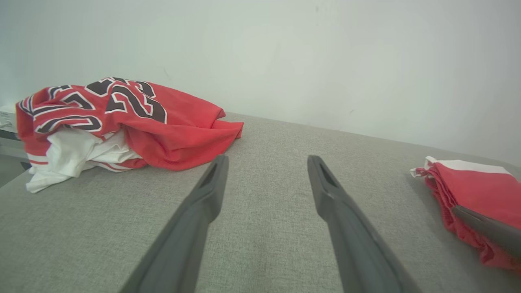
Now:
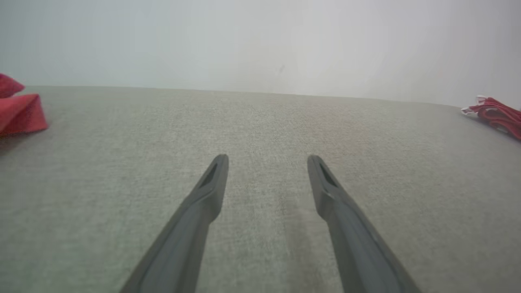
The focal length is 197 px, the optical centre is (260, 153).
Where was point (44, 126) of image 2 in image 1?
[239, 137]
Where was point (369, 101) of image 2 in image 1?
[418, 148]
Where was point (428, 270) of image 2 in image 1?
[413, 230]
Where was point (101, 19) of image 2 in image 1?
[241, 72]
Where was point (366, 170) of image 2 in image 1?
[396, 186]
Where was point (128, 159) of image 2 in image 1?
[280, 158]
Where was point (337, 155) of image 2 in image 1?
[380, 176]
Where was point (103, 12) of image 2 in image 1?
[243, 68]
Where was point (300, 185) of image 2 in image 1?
[357, 184]
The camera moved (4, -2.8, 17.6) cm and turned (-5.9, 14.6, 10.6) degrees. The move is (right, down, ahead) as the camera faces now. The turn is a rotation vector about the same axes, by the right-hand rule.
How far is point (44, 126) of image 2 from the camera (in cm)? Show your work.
Match in image 1: (239, 137)
Lens distortion: too large to triangulate
Depth by eye ~ 14.6 cm
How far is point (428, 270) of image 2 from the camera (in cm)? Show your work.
Match in image 1: (413, 230)
Lens distortion: too large to triangulate
Depth by eye ~ 10.2 cm
